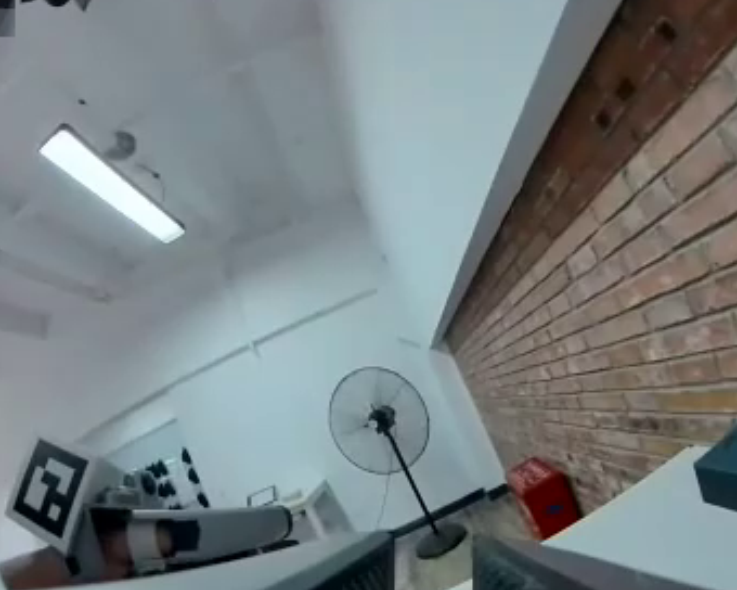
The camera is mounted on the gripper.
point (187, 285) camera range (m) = 3.32
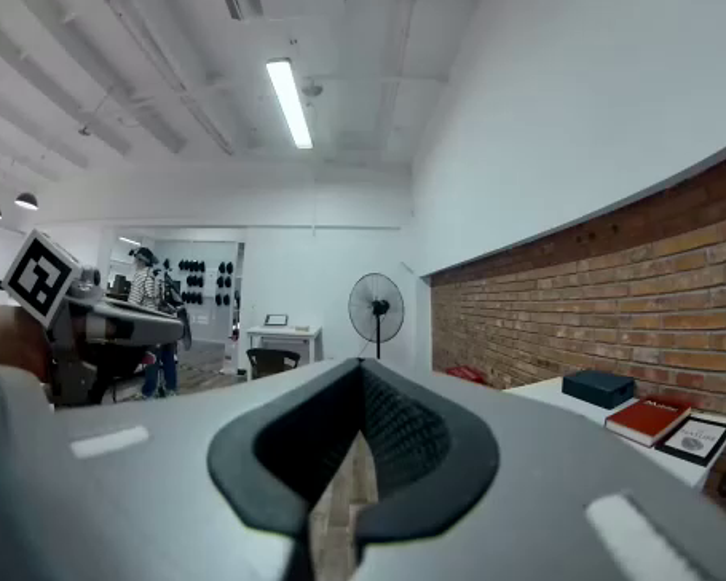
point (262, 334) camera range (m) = 2.73
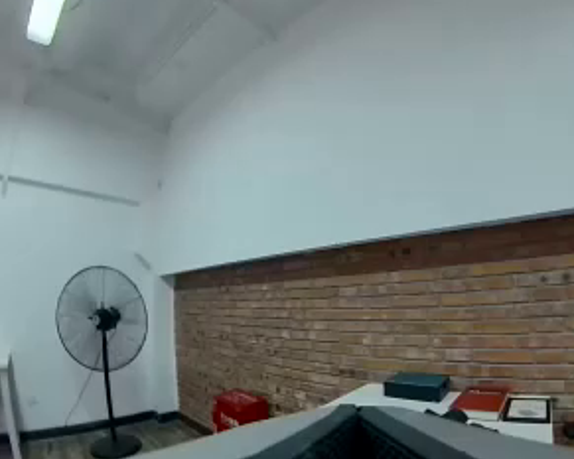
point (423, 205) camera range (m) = 1.11
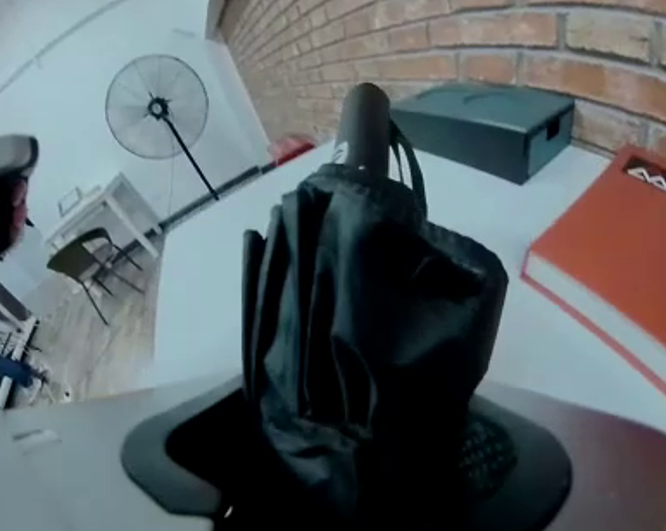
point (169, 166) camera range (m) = 2.25
